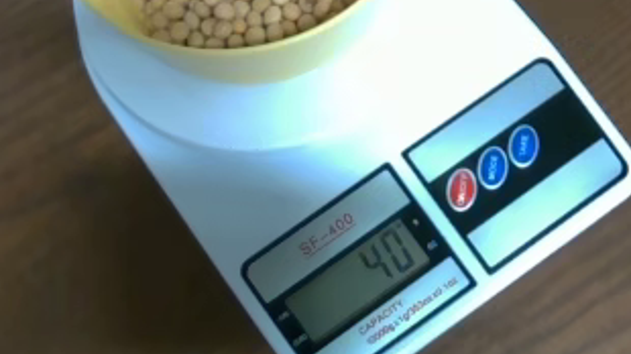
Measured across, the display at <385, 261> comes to 1.9 centimeters.
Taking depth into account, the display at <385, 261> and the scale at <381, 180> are 3.0 centimeters apart.
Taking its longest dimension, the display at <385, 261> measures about 5.1 centimeters.
